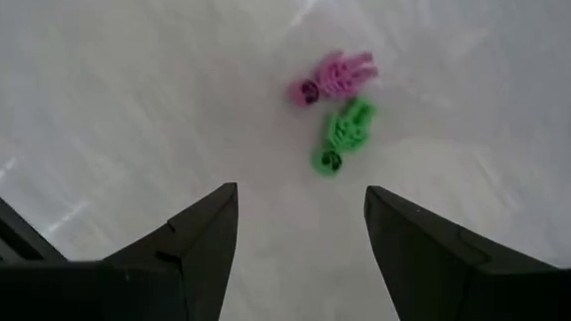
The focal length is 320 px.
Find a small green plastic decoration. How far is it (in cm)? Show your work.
Position in the image: (346, 135)
Edges: (329, 176), (359, 99)
Size in pixels = √((359 - 329)² + (176 - 99)²) = 83 px
Actual size ≈ 3.7 cm
Depth = focal length · actual size / size in pixels = 320 · 3.7 / 83 = 14.3 cm
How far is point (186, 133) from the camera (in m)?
0.143
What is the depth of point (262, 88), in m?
0.142
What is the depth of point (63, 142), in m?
0.140
